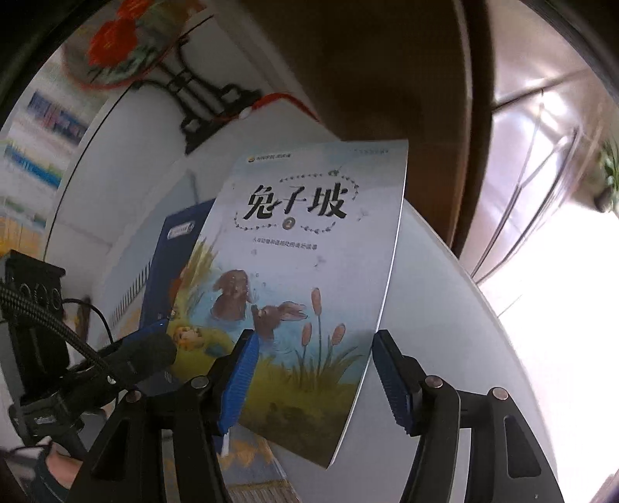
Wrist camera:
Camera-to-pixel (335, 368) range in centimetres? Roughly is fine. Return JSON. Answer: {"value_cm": 13}
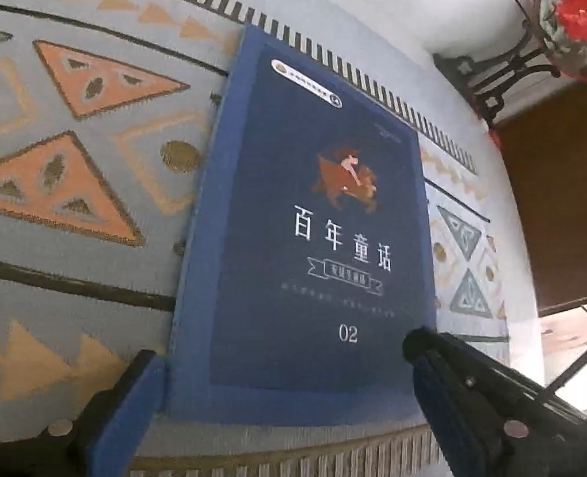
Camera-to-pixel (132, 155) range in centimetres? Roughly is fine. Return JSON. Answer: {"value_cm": 13}
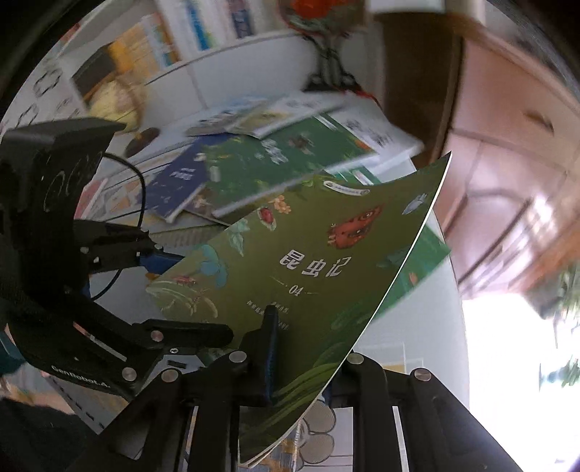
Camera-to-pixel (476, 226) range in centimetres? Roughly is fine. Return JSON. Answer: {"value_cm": 39}
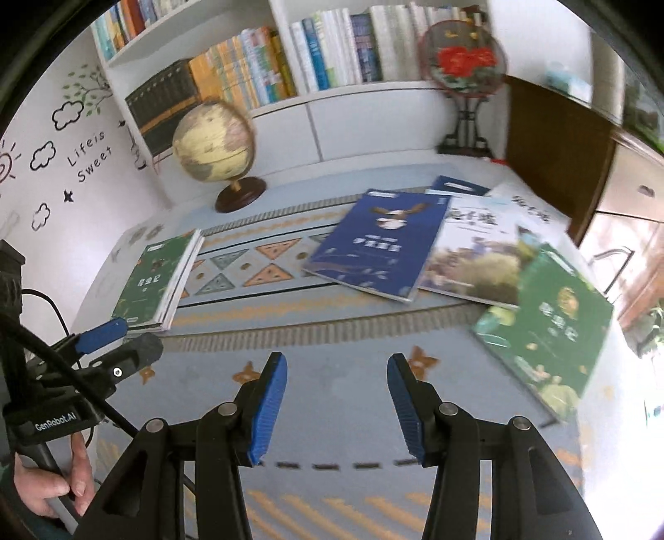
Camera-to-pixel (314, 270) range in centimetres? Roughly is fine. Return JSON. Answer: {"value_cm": 36}
